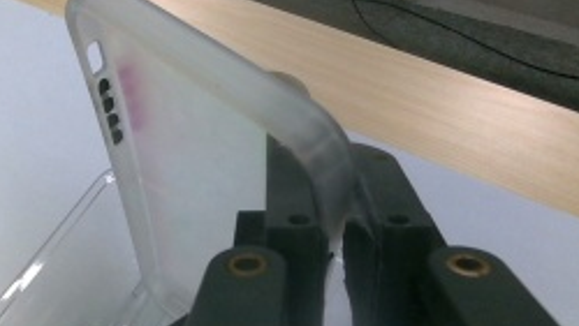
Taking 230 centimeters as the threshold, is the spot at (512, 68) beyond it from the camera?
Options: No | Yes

No

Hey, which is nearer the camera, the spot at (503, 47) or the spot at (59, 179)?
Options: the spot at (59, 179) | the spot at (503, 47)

the spot at (59, 179)

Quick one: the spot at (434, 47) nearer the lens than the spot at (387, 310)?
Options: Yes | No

No

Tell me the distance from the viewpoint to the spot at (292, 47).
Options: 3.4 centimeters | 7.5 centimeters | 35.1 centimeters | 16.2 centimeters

35.1 centimeters

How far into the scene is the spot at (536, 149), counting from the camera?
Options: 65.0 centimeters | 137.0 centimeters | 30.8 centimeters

30.8 centimeters

